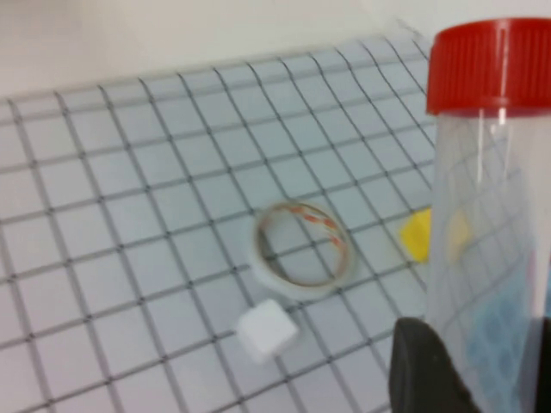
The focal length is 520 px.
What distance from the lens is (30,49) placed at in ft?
1.725

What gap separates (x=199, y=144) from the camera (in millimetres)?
517

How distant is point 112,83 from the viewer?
532mm

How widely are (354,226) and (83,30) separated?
35.2 centimetres

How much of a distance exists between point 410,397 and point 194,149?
45.1 cm

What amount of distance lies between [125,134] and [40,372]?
0.232 metres

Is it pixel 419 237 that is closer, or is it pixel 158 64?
pixel 419 237

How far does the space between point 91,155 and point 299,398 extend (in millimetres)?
281

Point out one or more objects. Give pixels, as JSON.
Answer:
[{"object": "tube", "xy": [491, 172]}]

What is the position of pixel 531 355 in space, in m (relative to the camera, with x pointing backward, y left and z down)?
(-0.108, -0.054, 0.030)

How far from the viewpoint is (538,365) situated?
10.8cm

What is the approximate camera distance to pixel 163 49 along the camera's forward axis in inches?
22.57

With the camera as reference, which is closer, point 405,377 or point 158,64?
point 405,377

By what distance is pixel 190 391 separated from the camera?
385 millimetres

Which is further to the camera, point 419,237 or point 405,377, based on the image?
point 419,237

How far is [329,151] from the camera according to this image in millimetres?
556

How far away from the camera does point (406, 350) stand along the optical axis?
0.097 metres

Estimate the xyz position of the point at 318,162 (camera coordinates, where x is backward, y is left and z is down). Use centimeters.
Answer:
(-54.4, -5.3, -5.3)
